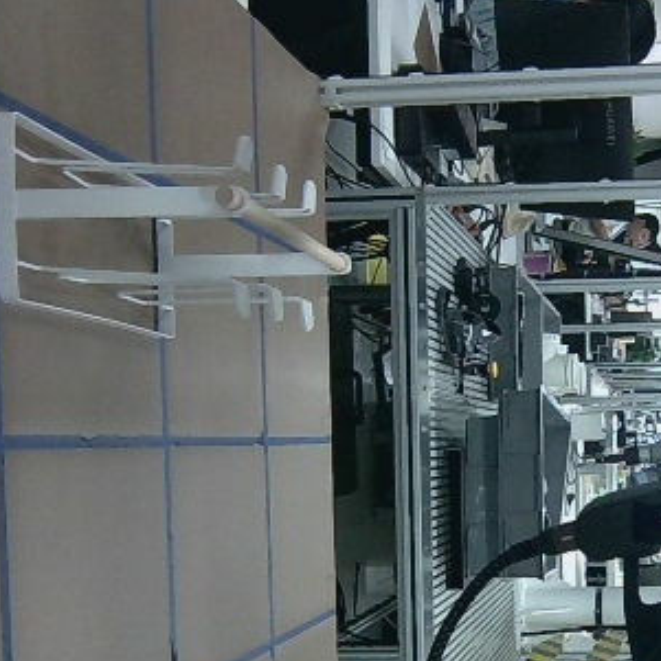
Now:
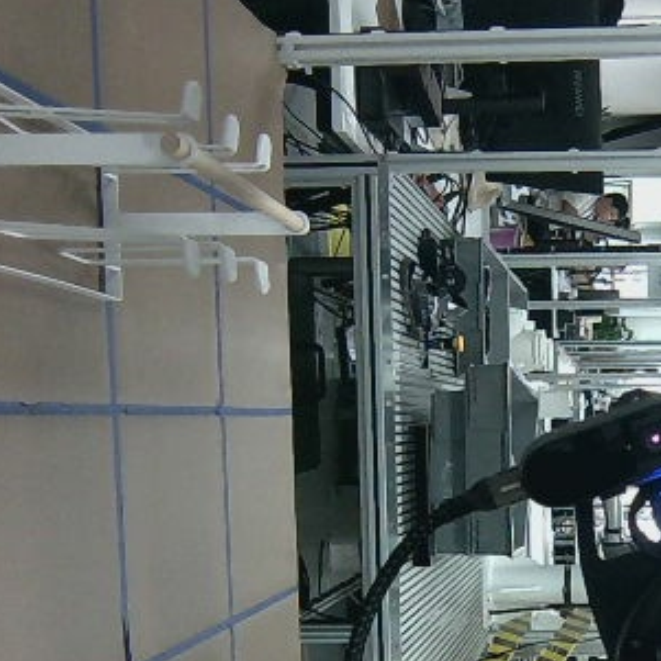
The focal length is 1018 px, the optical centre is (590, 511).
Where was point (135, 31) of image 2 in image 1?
[186, 83]
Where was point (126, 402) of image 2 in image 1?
[177, 435]
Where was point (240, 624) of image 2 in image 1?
[281, 647]
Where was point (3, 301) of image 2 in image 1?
[65, 343]
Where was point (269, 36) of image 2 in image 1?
[312, 80]
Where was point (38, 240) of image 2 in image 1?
[100, 284]
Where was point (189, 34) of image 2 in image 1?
[237, 82]
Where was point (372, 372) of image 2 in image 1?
[408, 398]
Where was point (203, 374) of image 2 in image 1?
[248, 406]
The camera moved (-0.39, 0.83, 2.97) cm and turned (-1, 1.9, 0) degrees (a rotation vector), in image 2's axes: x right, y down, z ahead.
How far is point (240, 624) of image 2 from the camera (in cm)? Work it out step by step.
Same point in image 1: (281, 647)
Lens distortion: small
With the camera's turn undone = (281, 647) rotated by (1, -1.9, 0) degrees = (244, 630)
Parallax in y = 630 - 624 = 6 px, too small to triangulate
Depth ≈ 118.2 cm
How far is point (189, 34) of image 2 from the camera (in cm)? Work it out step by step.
Same point in image 1: (237, 82)
Lens distortion: small
With the camera's turn undone = (237, 82) rotated by (1, -1.9, 0) degrees = (196, 55)
Parallax in y = 55 - 34 = 21 px
Pixels from centre = 55 - 511 = -456 px
Depth = (focal length × move down - pixels from centre × move ahead) / parallax = (1018 × 0.83 - (-456) × 2.97) / 21 = (844.94 - (-1354.32)) / 21 = 2199.26 / 21 = 104.7 cm
